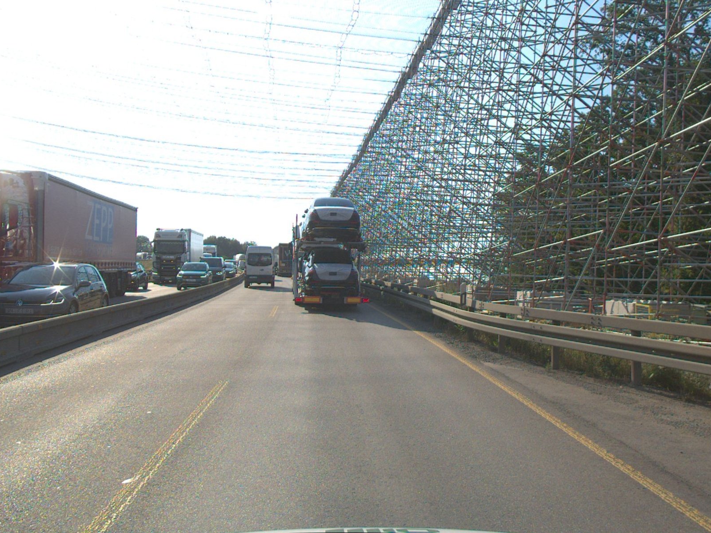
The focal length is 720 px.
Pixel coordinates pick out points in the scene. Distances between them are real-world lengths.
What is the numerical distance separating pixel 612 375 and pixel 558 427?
11.7ft

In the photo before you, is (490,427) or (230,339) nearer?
(490,427)

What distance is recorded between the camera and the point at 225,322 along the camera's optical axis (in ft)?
62.0

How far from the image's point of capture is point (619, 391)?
916cm

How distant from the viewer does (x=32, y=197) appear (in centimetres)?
2064

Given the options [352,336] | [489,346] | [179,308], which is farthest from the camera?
[179,308]

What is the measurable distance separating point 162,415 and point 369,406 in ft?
7.28

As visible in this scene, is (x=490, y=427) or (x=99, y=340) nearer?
(x=490, y=427)

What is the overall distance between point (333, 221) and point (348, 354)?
11.2 metres

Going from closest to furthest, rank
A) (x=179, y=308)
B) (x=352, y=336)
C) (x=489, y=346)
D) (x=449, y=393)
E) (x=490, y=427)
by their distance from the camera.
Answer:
(x=490, y=427)
(x=449, y=393)
(x=489, y=346)
(x=352, y=336)
(x=179, y=308)

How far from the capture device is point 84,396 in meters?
8.14

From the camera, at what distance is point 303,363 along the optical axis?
1120cm

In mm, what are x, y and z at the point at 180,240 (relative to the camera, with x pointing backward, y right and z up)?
(-52151, -12761, 1839)

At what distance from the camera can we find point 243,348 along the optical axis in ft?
42.8

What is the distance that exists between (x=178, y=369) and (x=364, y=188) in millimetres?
69955

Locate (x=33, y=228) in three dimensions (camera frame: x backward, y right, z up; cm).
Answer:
(-2067, -934, 107)

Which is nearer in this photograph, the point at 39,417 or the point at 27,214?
the point at 39,417

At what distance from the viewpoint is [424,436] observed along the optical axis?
6573mm

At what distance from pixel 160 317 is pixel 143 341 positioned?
236 inches

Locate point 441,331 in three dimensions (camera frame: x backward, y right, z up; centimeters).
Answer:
(-1755, 209, -151)

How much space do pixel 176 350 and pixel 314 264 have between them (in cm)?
1155

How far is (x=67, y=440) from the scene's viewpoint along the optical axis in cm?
628

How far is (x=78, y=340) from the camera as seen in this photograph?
13.7m
